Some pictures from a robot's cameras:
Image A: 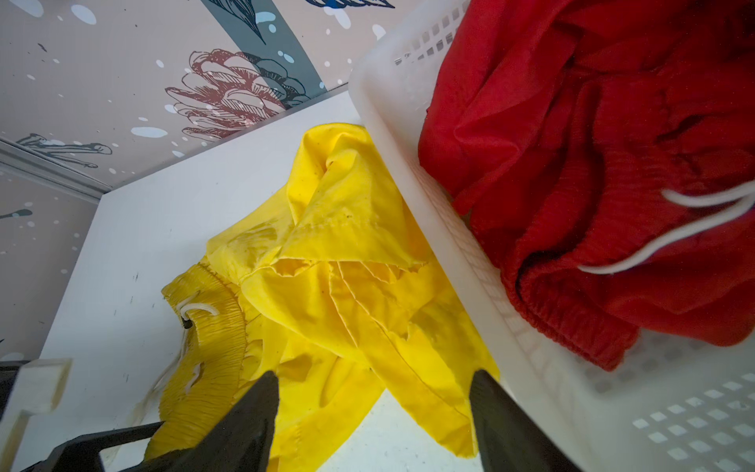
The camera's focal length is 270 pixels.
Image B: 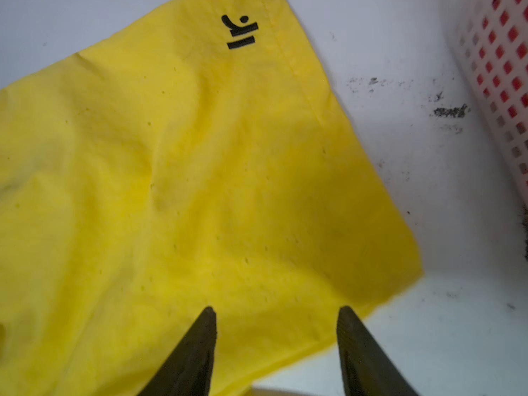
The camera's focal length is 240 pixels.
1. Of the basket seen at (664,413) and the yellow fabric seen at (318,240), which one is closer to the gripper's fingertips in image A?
The yellow fabric.
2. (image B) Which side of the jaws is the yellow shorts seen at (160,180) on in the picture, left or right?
Left.
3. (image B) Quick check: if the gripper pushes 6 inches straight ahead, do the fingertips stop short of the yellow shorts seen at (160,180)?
No.
